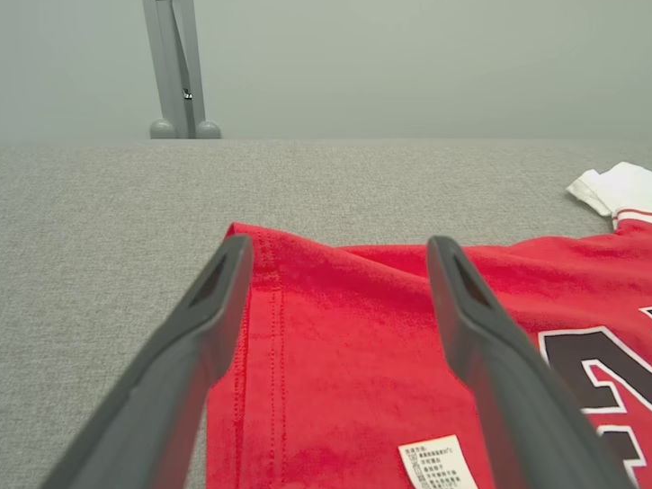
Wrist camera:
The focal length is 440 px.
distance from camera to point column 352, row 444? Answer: Approx. 0.176 meters
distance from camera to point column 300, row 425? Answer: Approx. 0.180 meters
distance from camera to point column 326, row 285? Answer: Approx. 0.227 meters
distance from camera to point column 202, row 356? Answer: Approx. 0.076 meters
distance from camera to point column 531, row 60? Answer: Approx. 0.644 meters
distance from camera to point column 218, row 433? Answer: Approx. 0.178 meters
